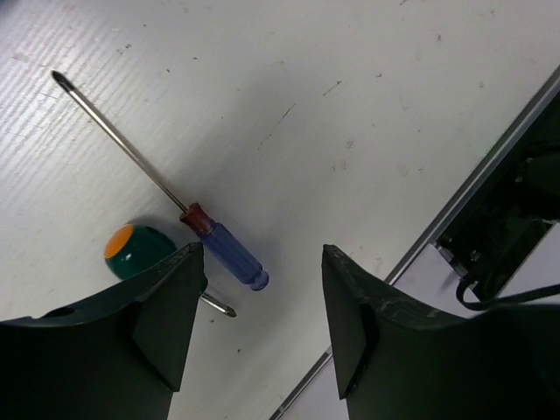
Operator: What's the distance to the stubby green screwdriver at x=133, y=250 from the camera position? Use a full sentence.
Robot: Relative to the camera, the stubby green screwdriver at x=133, y=250 sits at a depth of 18 centimeters.
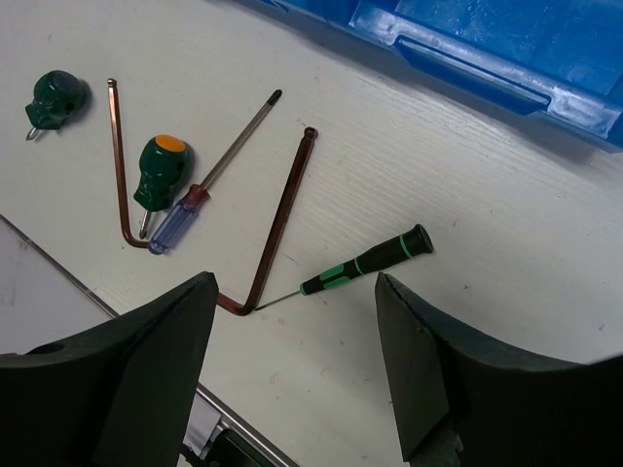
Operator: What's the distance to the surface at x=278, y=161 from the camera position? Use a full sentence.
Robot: Relative to the camera, the surface at x=278, y=161 sits at a depth of 28 centimeters.
